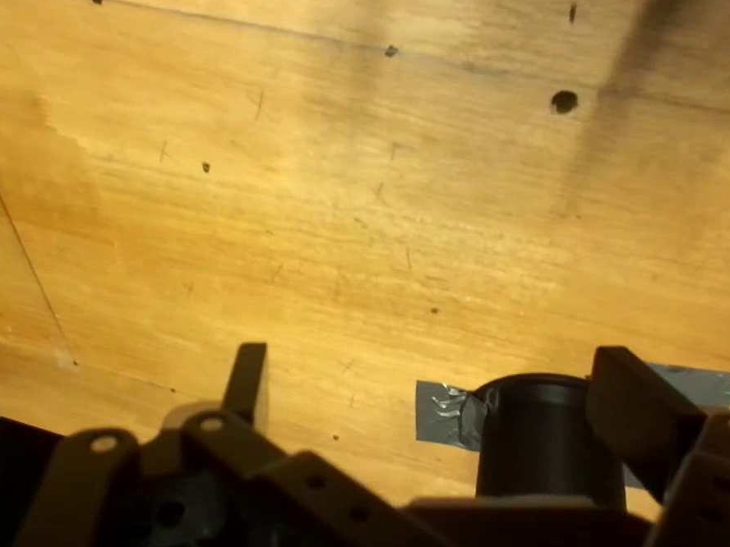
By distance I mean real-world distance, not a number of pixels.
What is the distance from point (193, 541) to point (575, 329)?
10.01 inches

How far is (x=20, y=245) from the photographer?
38.5 cm

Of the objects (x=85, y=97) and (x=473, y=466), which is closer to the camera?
(x=85, y=97)

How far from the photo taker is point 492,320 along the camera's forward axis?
33.1 cm

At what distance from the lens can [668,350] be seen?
0.32 metres

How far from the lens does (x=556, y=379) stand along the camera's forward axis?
0.35 metres

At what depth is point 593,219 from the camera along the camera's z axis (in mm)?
273

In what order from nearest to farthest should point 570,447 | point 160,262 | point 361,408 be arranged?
point 570,447 → point 160,262 → point 361,408

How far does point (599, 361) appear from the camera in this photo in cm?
16.0

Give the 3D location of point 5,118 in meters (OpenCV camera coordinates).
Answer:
(-0.192, -0.083, 0.308)

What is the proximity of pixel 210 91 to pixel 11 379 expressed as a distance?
1.322ft

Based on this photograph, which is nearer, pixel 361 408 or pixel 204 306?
pixel 204 306

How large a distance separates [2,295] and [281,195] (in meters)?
0.27

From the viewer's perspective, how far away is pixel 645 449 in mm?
139

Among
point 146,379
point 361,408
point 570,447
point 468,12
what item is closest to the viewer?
point 468,12

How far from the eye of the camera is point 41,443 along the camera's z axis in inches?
31.80

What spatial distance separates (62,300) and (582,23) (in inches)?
14.53

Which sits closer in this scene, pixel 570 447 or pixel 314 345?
pixel 570 447

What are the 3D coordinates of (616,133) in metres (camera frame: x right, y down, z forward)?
(0.096, -0.054, 0.243)

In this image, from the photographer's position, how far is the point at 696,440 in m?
0.12

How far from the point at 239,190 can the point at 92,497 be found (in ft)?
0.76

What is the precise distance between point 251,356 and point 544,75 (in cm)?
15.8

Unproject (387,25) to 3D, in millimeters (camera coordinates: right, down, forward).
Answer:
(8, -94, 230)
